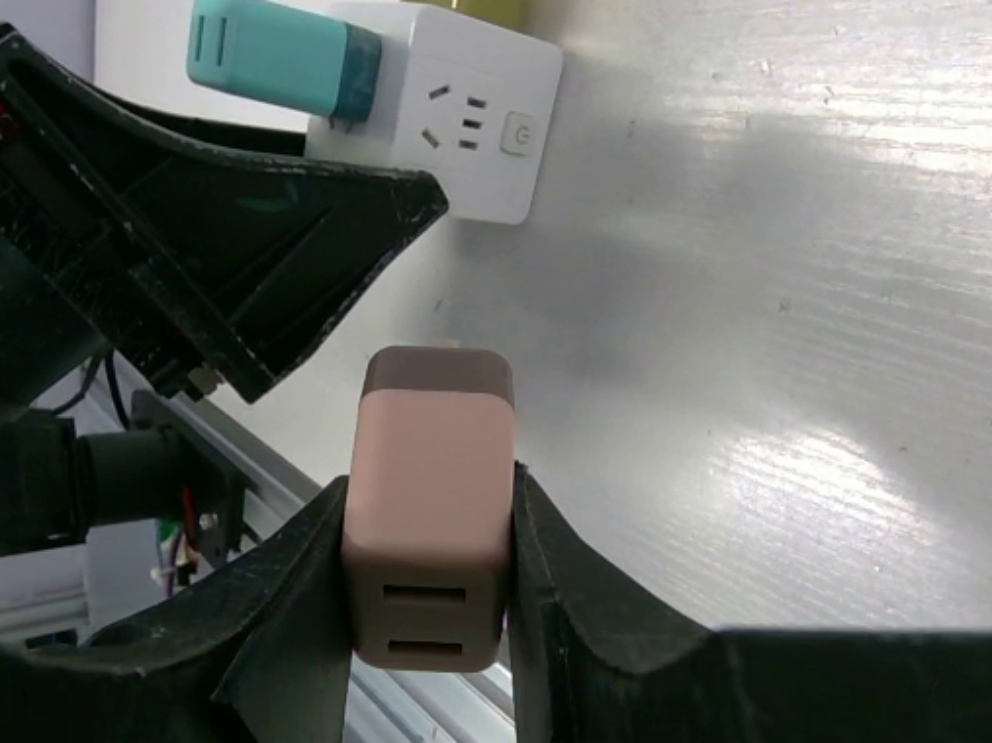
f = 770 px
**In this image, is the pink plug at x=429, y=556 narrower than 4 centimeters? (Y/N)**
Y

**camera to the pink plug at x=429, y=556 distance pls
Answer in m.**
0.114 meters

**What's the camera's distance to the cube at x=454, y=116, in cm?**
23.3 centimeters

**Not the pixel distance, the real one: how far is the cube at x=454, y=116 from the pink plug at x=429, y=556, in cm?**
16.1 centimeters

